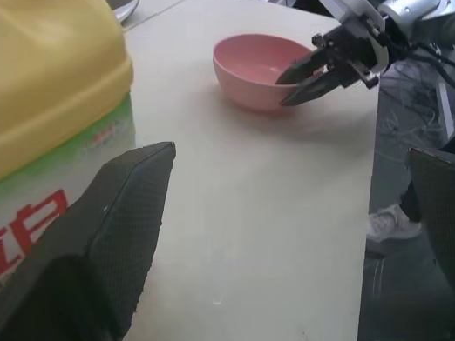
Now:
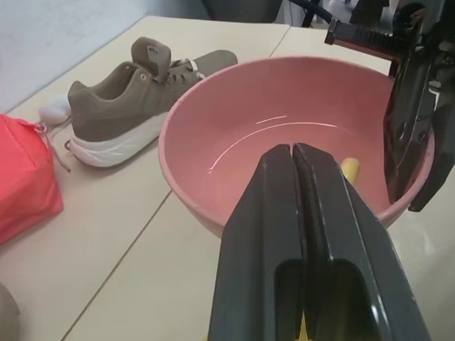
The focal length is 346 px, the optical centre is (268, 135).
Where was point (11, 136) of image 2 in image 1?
out of view
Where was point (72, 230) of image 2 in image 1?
out of view
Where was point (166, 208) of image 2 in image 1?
hidden
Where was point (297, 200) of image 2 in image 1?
on the gripper
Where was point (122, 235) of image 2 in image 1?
out of view
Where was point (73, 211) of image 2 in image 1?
out of view
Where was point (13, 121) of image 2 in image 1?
out of view
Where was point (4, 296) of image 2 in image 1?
out of view
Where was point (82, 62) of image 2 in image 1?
out of view
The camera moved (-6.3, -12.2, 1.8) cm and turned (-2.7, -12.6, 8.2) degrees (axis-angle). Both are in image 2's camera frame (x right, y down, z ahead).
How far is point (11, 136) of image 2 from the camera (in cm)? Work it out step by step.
Match in image 1: out of view, so can't triangulate
Depth ≈ 45.0 cm
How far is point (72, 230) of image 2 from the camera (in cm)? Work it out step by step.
Match in image 1: out of view, so can't triangulate
Depth ≈ 38.1 cm
